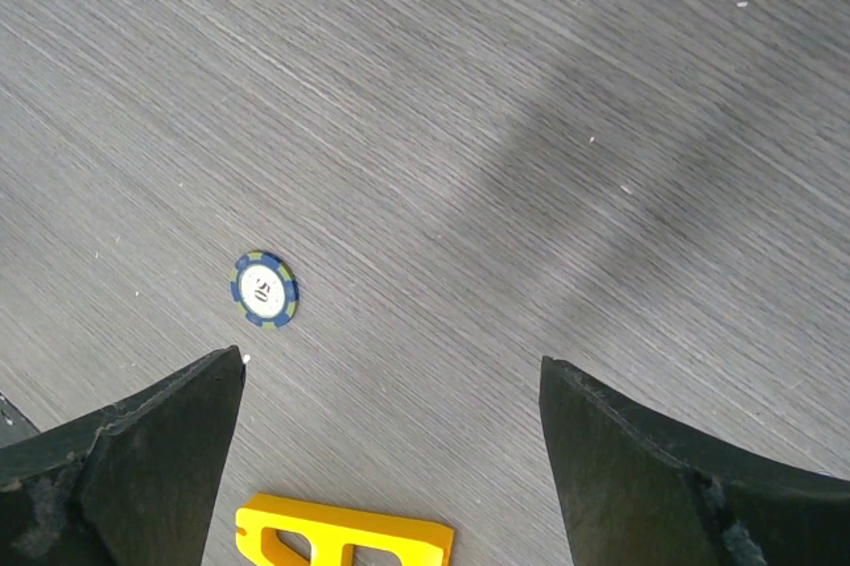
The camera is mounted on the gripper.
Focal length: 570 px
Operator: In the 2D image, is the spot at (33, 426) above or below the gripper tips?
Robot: below
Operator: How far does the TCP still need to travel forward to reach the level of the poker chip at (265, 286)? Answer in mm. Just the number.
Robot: 105
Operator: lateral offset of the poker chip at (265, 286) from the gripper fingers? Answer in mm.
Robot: 64 to the left
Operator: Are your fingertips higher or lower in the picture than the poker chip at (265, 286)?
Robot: lower
